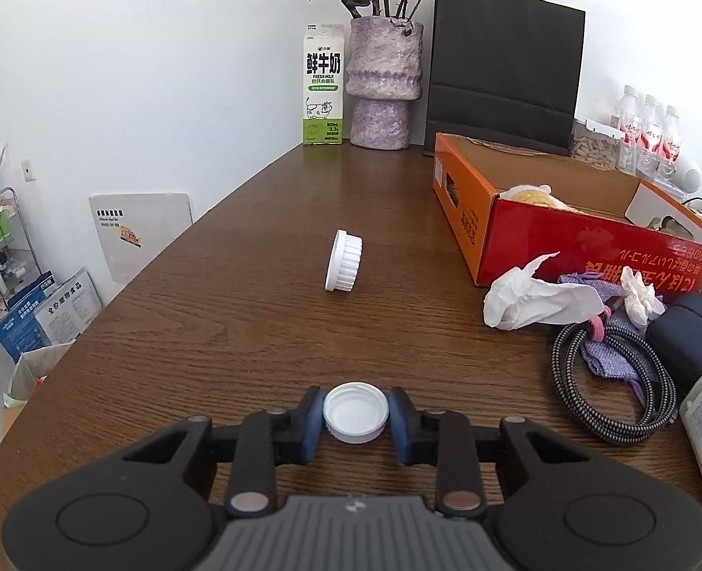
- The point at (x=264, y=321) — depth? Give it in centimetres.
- Roughly 22 cm from the viewpoint.
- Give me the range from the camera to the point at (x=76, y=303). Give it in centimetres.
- Depth: 106 cm.
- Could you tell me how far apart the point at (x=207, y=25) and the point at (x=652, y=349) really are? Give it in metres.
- The distance is about 0.92 m.
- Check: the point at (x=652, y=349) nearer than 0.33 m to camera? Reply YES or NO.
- YES.
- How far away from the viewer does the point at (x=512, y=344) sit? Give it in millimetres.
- Somewhere near 209 mm.
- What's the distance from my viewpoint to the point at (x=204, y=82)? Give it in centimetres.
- Looks like 69 cm.
